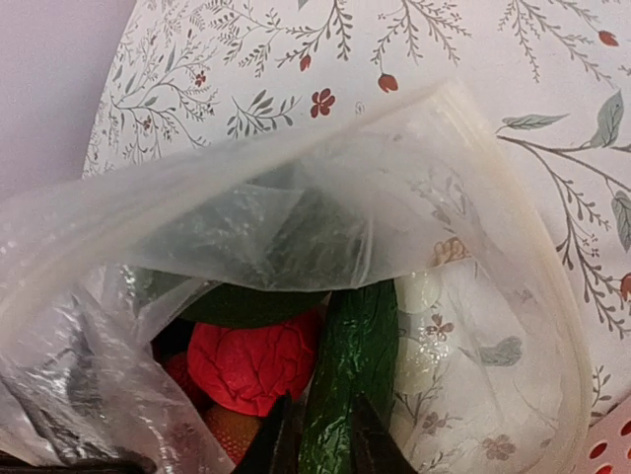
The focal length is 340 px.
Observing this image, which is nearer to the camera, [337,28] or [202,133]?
[337,28]

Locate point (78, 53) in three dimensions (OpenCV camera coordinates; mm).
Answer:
(-357, -270, 363)

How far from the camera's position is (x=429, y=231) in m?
0.14

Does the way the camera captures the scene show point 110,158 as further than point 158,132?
Yes

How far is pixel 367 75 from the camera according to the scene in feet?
0.52

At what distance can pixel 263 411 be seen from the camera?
0.453ft

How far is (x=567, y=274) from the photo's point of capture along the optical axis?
0.11m

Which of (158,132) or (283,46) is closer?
(283,46)

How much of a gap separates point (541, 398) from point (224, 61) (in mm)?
284

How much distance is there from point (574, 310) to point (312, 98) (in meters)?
0.17

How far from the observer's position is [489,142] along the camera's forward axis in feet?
0.41

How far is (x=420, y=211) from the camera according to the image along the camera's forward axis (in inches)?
5.70

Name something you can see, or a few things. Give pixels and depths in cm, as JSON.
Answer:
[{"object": "green cucumber", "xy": [357, 346], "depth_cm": 13.4}]

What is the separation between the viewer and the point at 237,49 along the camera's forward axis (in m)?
0.21

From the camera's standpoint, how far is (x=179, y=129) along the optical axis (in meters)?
0.25

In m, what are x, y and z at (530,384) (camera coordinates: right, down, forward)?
(0.092, 0.064, 0.115)

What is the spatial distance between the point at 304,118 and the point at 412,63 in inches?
2.65

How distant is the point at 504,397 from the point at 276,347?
105 millimetres
